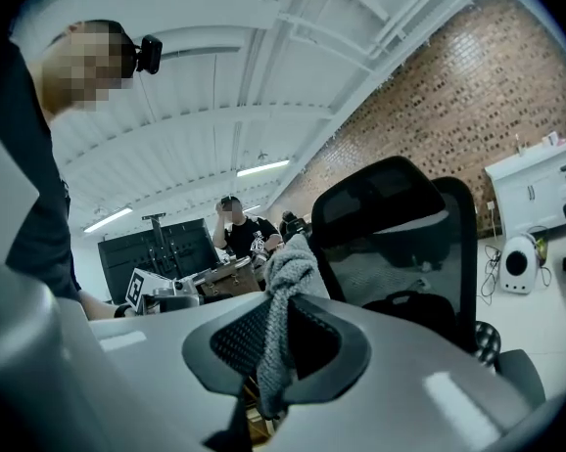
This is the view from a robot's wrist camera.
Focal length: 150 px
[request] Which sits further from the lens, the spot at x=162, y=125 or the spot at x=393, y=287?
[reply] I'd go with the spot at x=162, y=125.
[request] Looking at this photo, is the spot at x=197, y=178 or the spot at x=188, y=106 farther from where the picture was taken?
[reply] The spot at x=197, y=178 is more distant.
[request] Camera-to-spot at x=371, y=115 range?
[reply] The depth is 175 cm.
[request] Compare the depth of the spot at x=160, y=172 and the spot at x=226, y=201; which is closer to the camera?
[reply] The nearer one is the spot at x=226, y=201.
